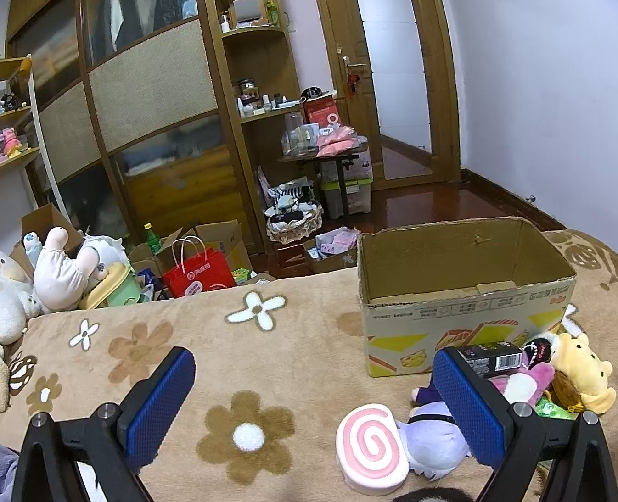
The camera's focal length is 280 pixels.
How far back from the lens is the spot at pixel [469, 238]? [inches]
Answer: 13.1 in
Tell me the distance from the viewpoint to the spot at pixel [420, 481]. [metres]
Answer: 0.174 m
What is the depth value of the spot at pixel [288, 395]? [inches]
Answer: 11.4 in
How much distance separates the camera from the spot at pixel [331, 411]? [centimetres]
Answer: 26.2 cm
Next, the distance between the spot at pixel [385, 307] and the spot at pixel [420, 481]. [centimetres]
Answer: 16.8 cm
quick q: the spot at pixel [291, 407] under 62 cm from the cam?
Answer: yes
